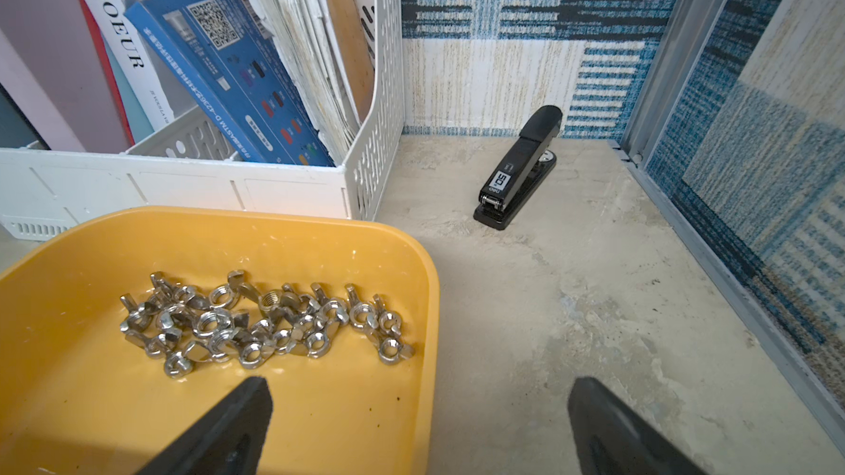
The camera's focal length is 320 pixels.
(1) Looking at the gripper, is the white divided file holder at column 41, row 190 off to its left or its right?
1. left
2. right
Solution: 1
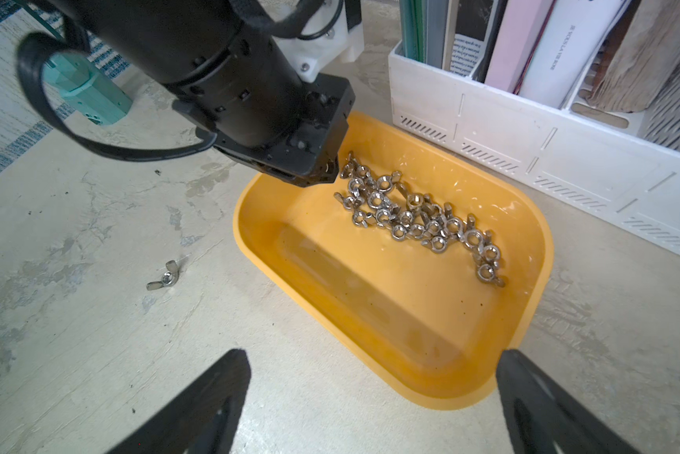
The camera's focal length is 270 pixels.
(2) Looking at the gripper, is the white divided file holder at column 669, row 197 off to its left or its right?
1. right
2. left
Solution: 1
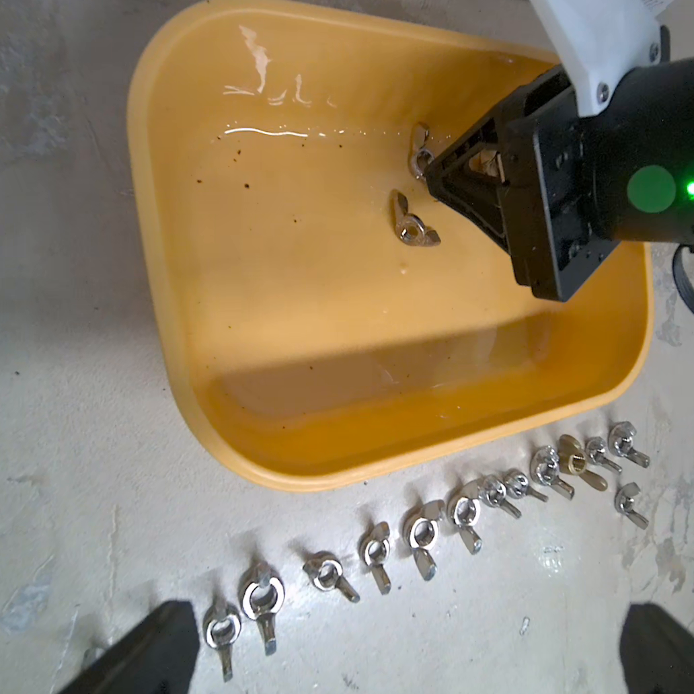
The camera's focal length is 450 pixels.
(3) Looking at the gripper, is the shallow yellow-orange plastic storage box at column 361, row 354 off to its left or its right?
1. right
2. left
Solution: 2
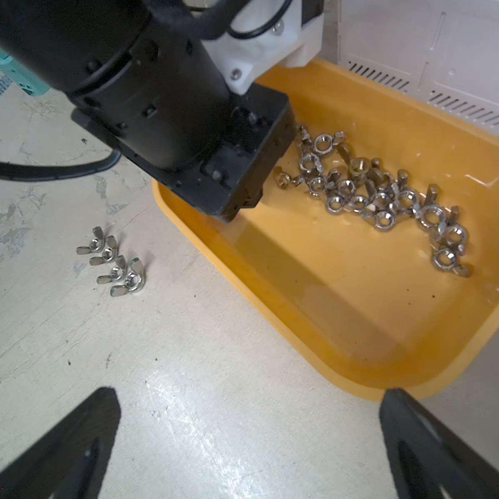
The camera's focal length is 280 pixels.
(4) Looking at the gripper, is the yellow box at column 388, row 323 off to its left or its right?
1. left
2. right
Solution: 2
